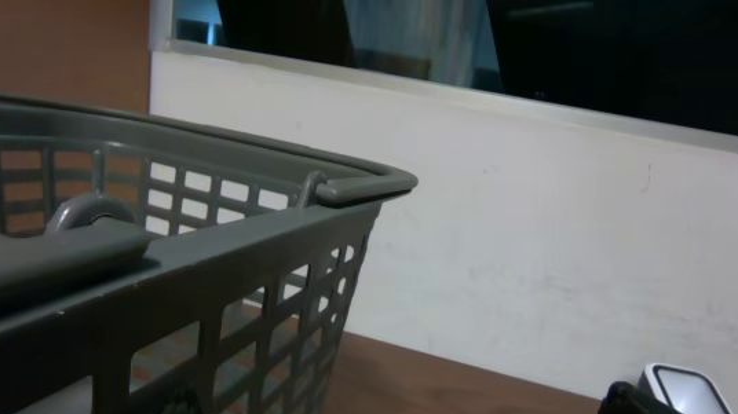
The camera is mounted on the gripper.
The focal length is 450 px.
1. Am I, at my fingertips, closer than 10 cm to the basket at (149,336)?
Yes.
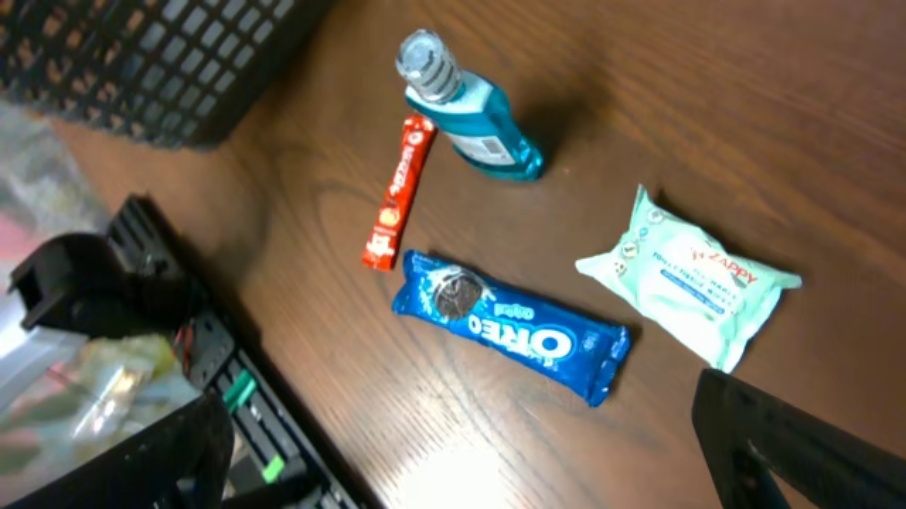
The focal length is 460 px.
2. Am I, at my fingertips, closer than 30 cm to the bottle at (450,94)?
Yes.
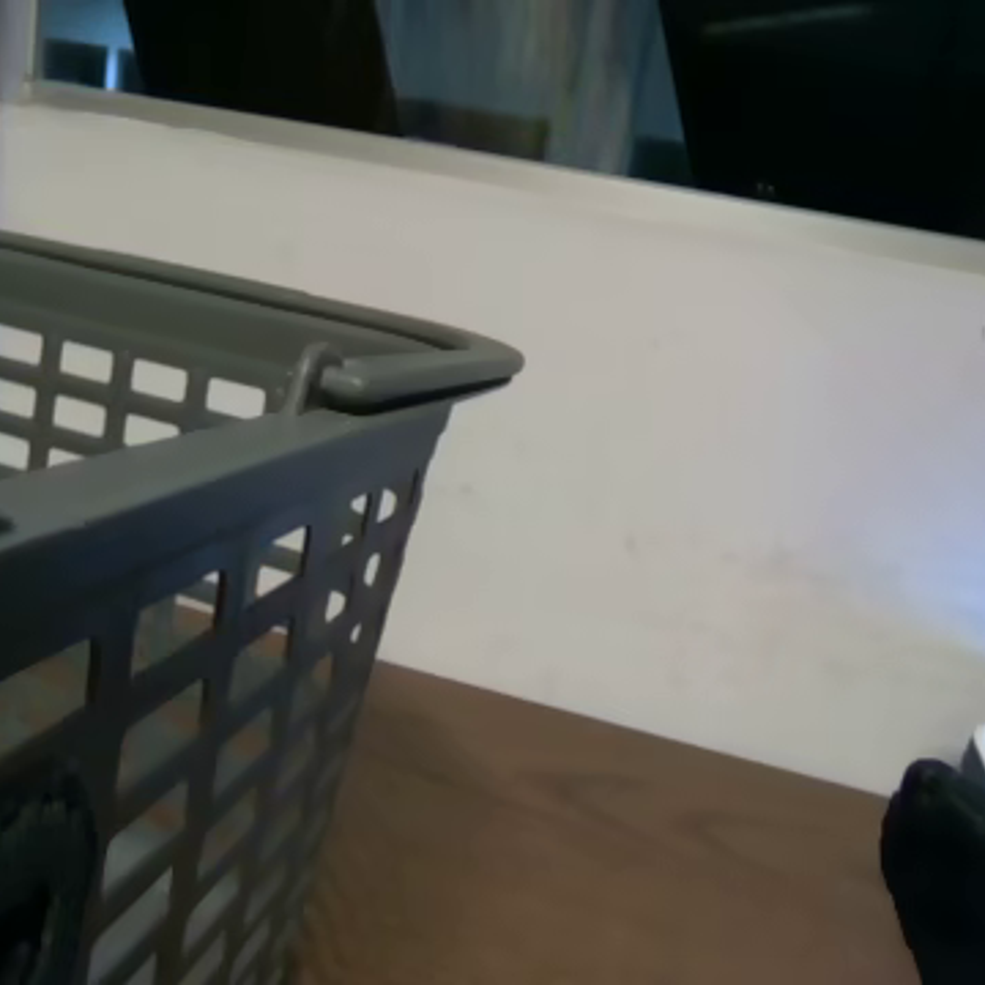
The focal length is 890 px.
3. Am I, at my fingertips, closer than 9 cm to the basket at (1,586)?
Yes.
